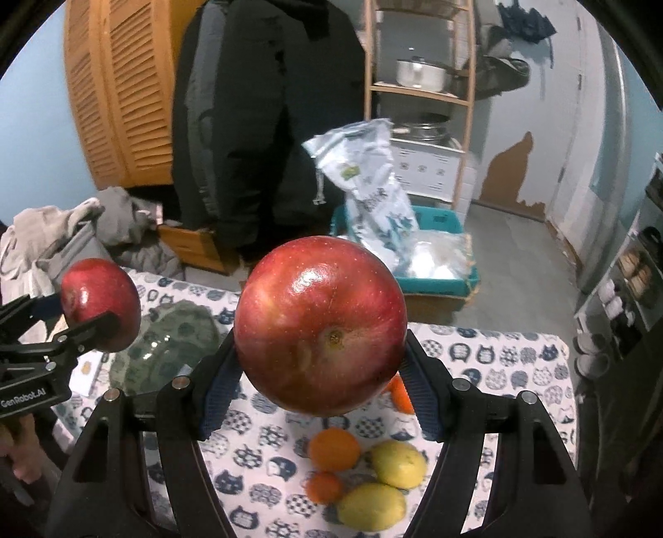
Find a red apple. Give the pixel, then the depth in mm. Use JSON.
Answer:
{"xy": [321, 327], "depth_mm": 86}

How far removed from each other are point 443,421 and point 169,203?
1.219m

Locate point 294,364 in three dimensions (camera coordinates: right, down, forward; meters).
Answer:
(-0.009, 0.034, 0.085)

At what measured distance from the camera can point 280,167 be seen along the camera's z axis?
620 millimetres

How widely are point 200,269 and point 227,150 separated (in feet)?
2.324

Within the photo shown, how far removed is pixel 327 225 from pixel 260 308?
2.012 feet

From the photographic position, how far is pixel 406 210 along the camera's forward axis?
25.00 inches

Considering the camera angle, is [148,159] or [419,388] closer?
[419,388]

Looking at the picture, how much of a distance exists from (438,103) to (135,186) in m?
1.234

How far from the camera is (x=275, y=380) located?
0.087 meters

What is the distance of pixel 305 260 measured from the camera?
91mm

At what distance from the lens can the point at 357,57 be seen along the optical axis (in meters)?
0.596

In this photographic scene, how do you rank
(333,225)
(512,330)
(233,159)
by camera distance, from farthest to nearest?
(512,330)
(333,225)
(233,159)

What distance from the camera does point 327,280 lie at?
8.8cm

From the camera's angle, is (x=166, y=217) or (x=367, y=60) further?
(x=166, y=217)

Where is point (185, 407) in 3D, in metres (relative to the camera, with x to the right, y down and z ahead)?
(-0.042, 0.044, 0.063)

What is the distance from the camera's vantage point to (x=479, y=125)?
2.445 feet

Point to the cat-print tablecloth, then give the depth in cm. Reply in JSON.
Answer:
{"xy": [497, 364], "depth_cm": 33.4}

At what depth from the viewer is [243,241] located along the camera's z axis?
0.665 meters
